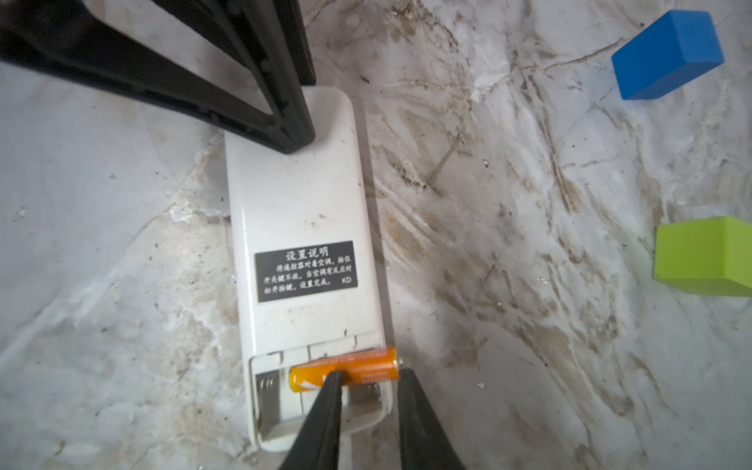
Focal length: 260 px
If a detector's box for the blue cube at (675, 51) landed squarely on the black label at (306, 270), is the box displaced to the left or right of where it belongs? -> left
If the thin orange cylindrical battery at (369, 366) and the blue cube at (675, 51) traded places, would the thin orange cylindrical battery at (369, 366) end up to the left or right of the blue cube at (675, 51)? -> right
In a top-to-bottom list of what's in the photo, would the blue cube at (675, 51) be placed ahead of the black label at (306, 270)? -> yes
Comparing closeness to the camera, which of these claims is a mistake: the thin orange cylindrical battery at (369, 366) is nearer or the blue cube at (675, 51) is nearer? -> the blue cube is nearer
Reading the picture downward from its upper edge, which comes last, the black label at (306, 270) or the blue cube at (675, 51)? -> the black label
